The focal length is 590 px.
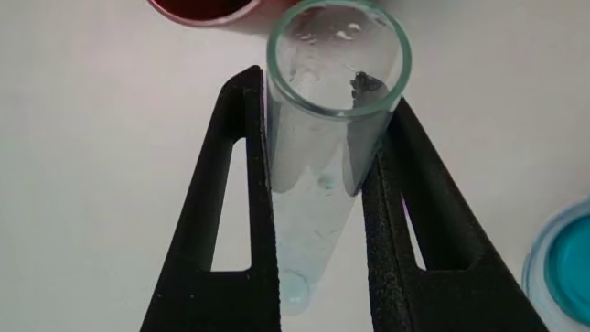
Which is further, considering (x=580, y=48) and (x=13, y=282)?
(x=13, y=282)

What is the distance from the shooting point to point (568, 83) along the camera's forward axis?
314 mm

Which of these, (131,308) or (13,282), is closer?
(131,308)

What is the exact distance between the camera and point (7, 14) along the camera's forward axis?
16.04 inches

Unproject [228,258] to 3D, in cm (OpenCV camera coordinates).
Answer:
(-4.3, 5.8, 37.9)

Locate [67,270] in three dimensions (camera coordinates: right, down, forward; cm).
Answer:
(-16.2, 7.3, 41.7)

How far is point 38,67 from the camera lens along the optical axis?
0.405 meters

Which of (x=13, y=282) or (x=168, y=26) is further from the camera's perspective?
(x=13, y=282)

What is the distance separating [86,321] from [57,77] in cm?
17.3

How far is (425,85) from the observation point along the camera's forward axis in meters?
0.334

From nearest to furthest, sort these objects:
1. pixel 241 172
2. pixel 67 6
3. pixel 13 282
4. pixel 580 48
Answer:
pixel 580 48 < pixel 241 172 < pixel 67 6 < pixel 13 282

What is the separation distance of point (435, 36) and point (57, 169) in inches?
10.66

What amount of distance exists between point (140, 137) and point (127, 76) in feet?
0.138

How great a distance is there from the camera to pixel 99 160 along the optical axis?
0.400 metres

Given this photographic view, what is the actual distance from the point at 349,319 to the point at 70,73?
0.807 feet

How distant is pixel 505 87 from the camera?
322mm

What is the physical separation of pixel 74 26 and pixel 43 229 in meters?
0.146

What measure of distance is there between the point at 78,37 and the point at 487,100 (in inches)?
10.57

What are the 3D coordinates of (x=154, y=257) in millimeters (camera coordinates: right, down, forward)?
(-94, 60, 396)

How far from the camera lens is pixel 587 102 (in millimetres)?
312

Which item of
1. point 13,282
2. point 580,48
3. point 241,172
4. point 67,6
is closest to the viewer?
point 580,48

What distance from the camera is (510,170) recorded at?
0.327 meters

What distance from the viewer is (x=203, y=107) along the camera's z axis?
1.223 ft
